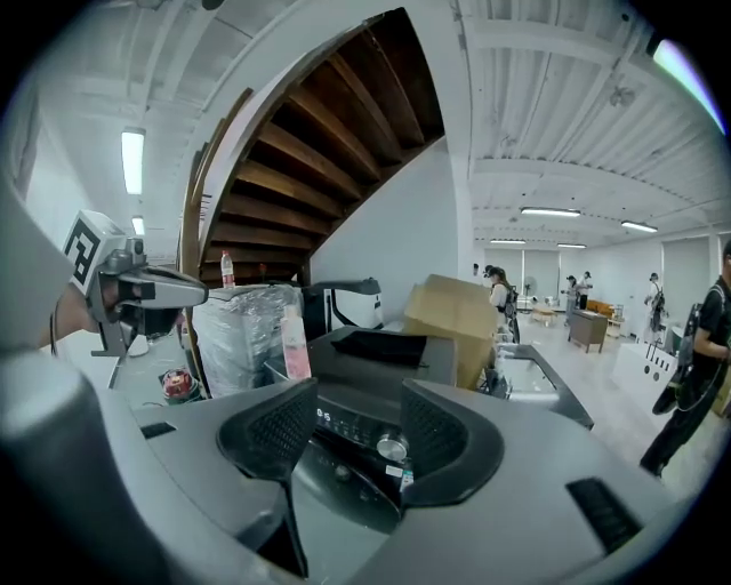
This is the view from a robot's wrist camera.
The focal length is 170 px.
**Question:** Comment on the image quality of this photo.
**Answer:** The room is brightly lit, but the wide-angle lens bends the scene, darkens the corners and leaves fine details soft.

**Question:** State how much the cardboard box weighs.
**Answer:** The photo can't show how much the cardboard box weighs.

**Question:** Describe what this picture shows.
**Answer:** A fisheye view past a gripper's two dark jaws shows a large white room with a wooden staircase overhead, a black appliance with a round knob, bottles, a cardboard box and several people in the background.

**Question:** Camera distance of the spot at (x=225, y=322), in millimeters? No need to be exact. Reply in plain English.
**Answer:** The spot at (x=225, y=322) sits about 705 mm away.

